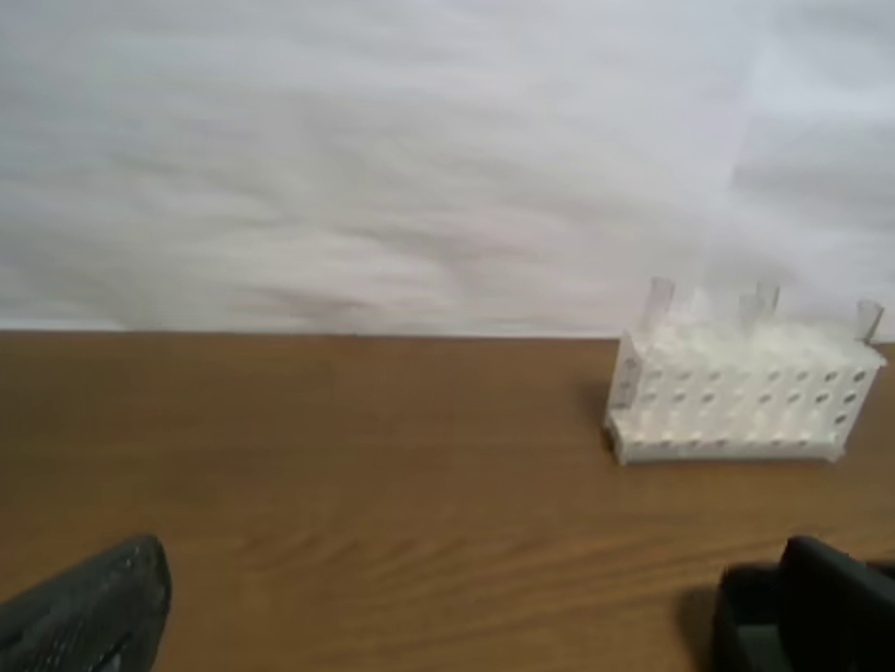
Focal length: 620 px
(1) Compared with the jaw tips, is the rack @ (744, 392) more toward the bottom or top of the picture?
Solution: top
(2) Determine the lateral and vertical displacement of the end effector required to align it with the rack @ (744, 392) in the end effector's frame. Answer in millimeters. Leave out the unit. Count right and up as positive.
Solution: +189, -152
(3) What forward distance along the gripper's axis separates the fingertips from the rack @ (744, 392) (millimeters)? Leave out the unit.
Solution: 318
